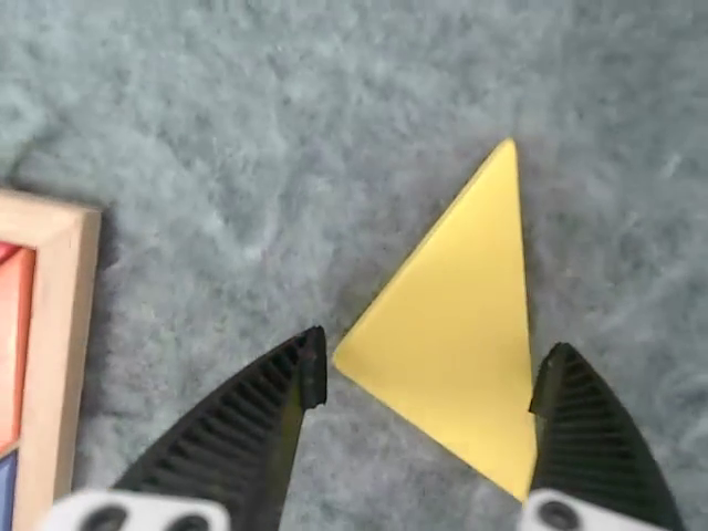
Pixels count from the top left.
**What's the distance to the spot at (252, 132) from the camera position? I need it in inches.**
5 inches

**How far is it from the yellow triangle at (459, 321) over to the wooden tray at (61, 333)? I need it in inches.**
4 inches

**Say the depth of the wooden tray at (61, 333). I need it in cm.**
12 centimetres

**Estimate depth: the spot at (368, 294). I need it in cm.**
13 centimetres

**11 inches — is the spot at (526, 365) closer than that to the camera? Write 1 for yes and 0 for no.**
1

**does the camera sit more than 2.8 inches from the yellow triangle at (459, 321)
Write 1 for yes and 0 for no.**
1

